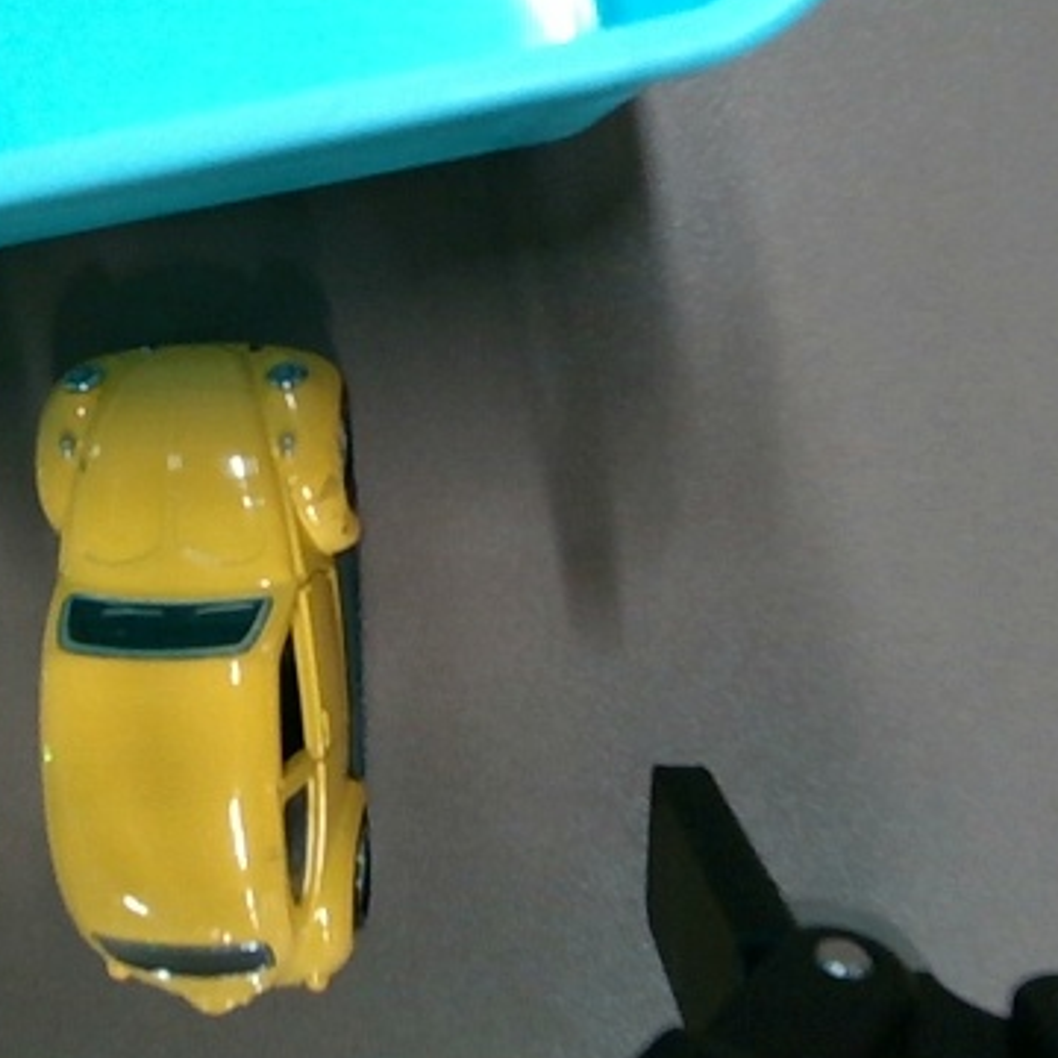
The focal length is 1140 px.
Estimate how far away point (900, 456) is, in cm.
17.8
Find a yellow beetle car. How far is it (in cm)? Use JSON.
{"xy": [198, 662], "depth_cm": 15.7}
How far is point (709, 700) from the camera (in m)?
0.187
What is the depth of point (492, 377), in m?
0.185
